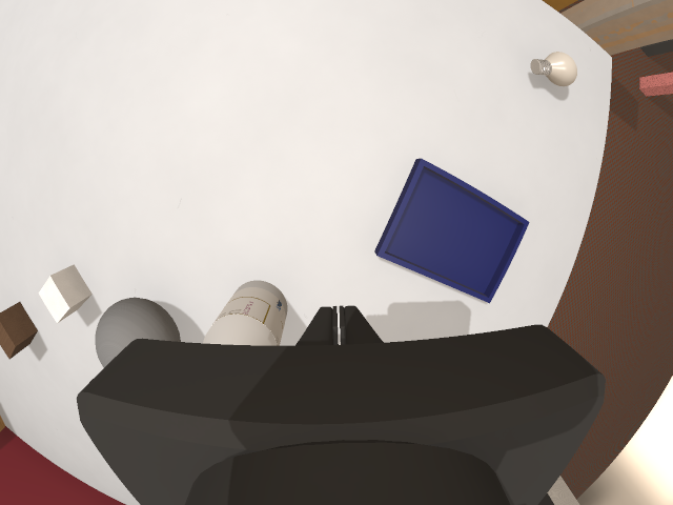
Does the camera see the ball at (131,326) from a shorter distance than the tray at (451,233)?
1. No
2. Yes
2.

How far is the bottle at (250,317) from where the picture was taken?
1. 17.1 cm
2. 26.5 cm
1.

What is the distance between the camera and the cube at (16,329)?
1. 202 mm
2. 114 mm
1.

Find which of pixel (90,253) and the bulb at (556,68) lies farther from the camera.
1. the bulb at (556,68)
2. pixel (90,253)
2.

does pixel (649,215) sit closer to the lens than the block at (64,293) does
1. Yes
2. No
2.

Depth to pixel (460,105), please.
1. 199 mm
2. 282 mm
1.

